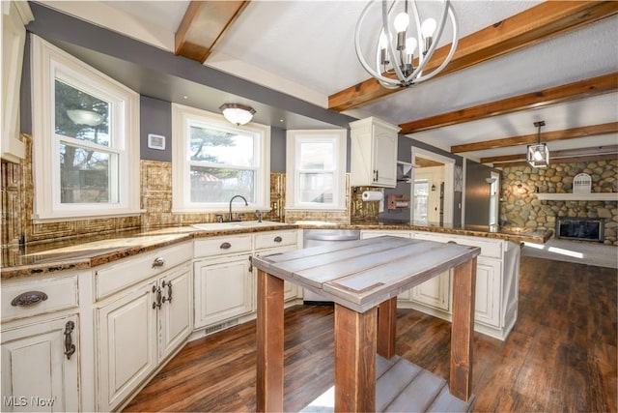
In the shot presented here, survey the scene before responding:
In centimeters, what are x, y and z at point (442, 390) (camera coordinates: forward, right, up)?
(149, 81, -112)

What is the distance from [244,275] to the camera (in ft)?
7.38

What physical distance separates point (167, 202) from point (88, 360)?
1.48 m

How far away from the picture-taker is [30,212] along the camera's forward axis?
4.73 feet

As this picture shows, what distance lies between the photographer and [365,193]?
332 centimetres

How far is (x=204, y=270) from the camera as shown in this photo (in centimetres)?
202

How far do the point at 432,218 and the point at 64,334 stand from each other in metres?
6.11

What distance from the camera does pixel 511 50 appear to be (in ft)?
5.82

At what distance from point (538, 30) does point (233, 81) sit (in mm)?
2224

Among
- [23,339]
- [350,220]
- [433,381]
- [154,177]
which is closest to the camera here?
[23,339]

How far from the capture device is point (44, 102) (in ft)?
4.88

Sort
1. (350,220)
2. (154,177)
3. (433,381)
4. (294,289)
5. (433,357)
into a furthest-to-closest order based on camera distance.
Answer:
(350,220) → (294,289) → (154,177) → (433,357) → (433,381)

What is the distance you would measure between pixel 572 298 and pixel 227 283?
4.05m

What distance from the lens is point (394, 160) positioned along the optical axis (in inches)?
138

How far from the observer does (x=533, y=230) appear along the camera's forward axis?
2.21 metres

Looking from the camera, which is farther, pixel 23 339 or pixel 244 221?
pixel 244 221

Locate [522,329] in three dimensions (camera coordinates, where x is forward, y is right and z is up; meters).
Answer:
(2.30, 2.01, -1.15)

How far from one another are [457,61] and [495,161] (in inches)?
231

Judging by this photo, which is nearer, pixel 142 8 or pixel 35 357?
pixel 35 357

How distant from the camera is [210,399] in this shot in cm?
146

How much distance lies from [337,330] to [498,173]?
30.9 feet

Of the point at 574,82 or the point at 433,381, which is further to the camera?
the point at 574,82

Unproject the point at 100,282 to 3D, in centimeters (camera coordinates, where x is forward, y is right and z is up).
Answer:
(118, -100, -37)
